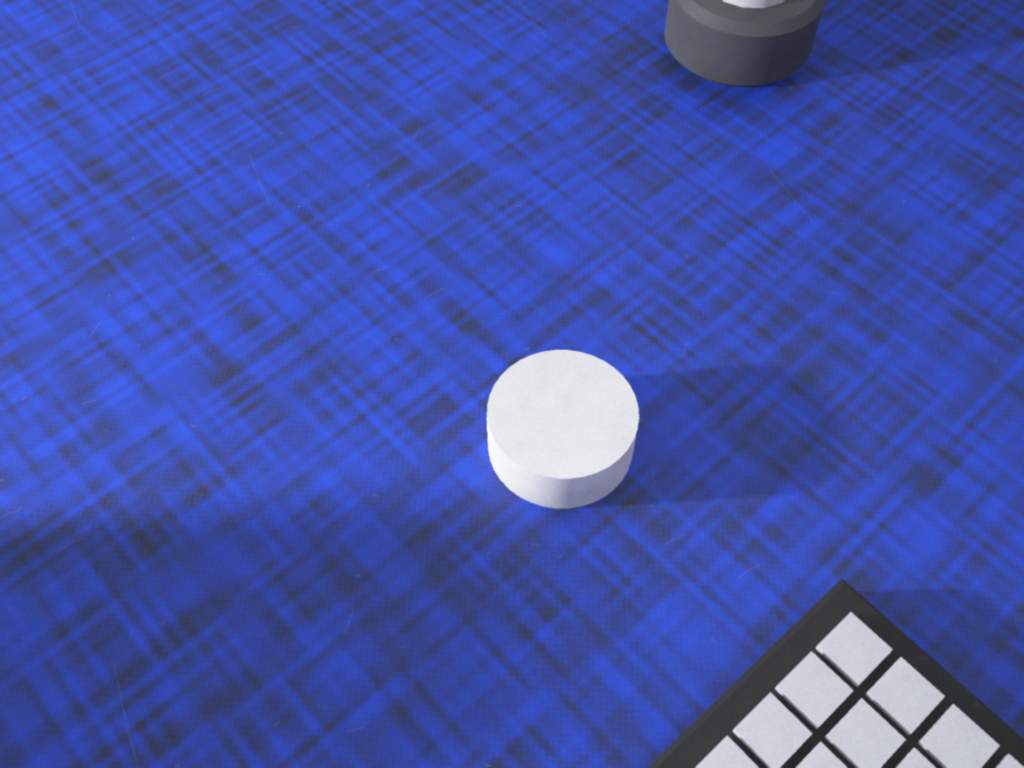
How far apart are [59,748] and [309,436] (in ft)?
0.420

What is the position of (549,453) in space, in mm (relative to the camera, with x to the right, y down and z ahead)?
(13, 23, 345)

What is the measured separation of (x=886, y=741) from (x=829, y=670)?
2.5cm

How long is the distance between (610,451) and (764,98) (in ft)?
0.720

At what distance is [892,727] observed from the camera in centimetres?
30.0

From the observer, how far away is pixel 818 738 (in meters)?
0.301

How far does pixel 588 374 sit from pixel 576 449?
0.102ft

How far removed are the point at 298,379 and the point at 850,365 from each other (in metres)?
0.210

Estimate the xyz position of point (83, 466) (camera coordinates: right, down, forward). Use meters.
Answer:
(-0.154, 0.030, 0.368)

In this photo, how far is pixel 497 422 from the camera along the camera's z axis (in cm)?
35.2

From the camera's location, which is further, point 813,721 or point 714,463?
point 714,463

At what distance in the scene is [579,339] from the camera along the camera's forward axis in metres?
0.399

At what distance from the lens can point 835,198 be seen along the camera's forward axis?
0.441 m

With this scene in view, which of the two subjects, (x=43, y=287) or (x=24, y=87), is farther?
(x=24, y=87)

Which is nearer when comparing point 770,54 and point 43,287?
point 43,287

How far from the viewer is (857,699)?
30.7cm

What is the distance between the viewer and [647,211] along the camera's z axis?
17.19 inches

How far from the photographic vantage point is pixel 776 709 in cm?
30.3

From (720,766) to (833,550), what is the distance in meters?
0.091

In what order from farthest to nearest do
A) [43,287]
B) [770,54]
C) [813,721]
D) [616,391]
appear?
[770,54] > [43,287] > [616,391] > [813,721]

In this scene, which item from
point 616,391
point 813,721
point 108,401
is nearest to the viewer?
point 813,721

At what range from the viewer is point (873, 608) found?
324 mm

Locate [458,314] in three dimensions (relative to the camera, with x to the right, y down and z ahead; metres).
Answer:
(-0.021, -0.028, 0.406)
